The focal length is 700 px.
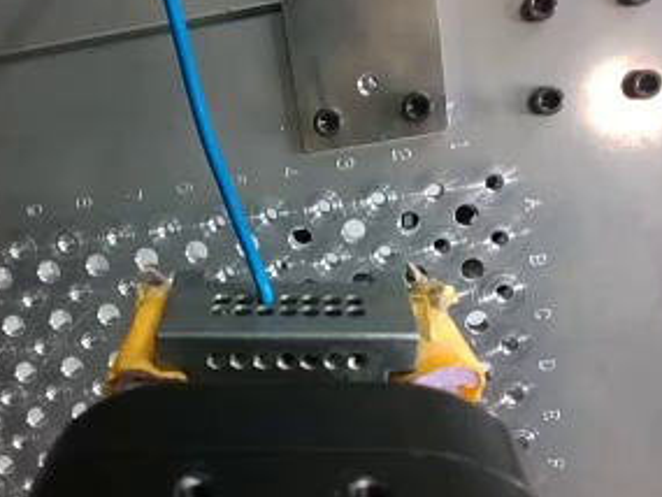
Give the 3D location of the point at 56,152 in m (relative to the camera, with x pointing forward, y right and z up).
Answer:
(0.262, -0.104, 0.036)

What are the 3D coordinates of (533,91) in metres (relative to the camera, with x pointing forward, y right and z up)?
(0.256, 0.071, 0.055)

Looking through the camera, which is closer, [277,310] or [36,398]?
[277,310]

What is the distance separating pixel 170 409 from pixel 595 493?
0.843 ft

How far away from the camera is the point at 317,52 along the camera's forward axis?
25.0cm

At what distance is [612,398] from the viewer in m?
0.283

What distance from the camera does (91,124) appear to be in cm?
25.9

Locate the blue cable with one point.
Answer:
(205, 121)

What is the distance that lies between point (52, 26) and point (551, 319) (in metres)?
0.218

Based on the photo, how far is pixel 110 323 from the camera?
0.895 ft

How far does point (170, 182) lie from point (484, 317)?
133mm

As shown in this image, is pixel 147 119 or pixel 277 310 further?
pixel 147 119

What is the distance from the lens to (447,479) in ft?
0.243

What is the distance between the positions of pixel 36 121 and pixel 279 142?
93mm

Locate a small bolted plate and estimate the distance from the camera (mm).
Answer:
[365, 56], 249 mm

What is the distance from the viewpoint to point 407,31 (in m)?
0.251

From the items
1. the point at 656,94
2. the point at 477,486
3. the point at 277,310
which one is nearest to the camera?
the point at 477,486

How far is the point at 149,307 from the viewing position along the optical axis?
0.120 metres

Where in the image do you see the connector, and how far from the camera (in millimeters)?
(284, 351), 110 millimeters

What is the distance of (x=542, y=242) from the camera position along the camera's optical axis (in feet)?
0.887
